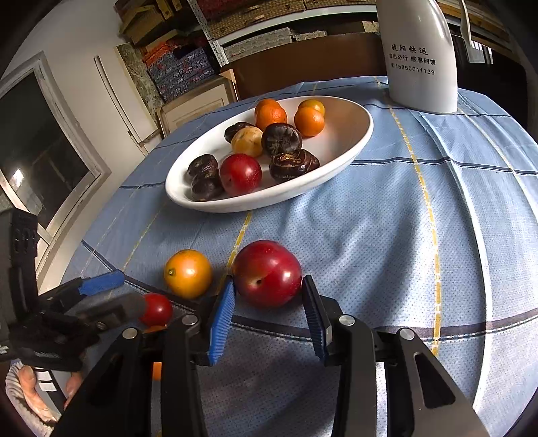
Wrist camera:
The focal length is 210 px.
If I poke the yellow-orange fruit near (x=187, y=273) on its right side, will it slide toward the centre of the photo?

no

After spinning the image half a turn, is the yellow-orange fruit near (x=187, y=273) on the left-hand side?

no

